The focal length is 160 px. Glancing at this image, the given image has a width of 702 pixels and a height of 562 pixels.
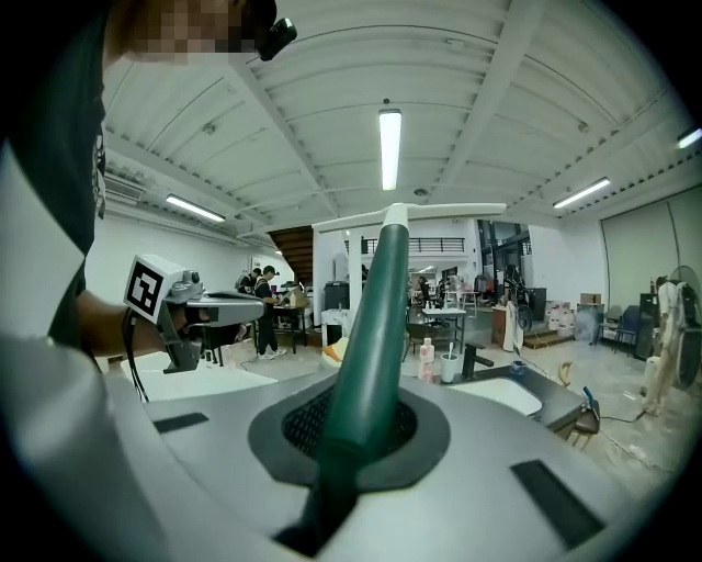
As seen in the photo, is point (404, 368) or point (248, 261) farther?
point (248, 261)

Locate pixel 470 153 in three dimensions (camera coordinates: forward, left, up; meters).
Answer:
(1.337, -1.284, 1.460)

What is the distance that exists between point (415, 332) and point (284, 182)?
3146mm

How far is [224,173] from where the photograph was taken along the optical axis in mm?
1805

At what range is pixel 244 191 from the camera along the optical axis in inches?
92.64

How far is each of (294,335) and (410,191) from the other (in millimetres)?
3441

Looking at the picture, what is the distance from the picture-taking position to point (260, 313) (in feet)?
0.71

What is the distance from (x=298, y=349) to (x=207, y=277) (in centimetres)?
298.9

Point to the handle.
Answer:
(369, 330)

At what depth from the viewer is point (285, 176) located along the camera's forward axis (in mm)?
2154

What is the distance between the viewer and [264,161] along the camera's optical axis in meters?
1.77

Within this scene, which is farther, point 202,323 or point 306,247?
point 306,247

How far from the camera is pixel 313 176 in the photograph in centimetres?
201.4

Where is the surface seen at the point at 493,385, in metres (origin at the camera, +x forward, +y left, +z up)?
(0.570, -0.651, -0.481)

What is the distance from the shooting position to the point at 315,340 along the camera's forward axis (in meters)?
3.29

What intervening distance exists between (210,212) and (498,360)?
5432mm

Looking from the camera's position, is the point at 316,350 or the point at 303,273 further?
the point at 303,273

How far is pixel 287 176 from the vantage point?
215.5 cm
